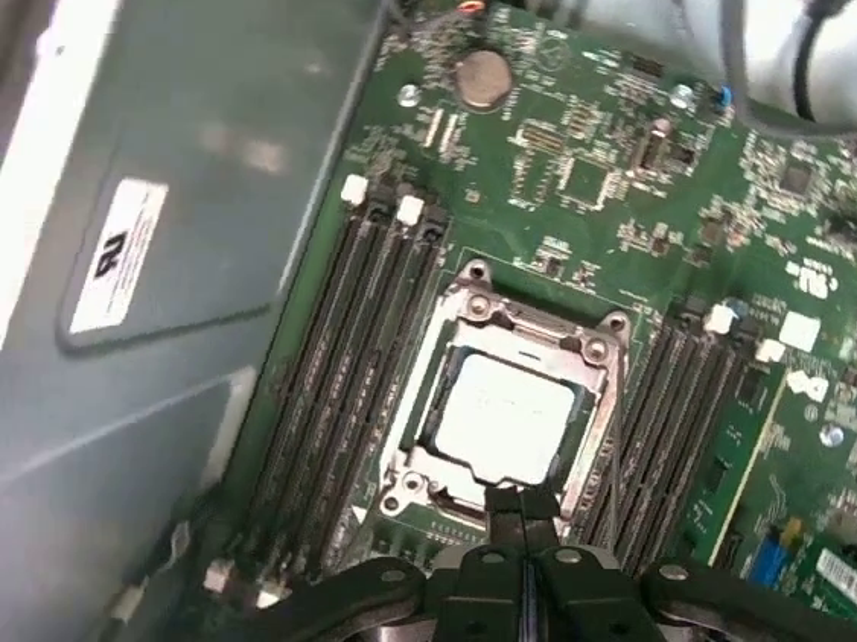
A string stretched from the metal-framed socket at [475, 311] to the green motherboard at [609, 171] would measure 73 mm.
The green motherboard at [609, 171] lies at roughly 226 mm from the camera.
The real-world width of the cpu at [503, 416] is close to 45 mm.
